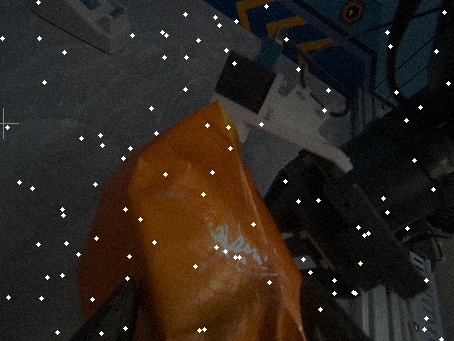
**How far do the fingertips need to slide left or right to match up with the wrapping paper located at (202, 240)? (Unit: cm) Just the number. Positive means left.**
0.8

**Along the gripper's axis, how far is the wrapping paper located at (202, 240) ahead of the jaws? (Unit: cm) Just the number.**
0.5

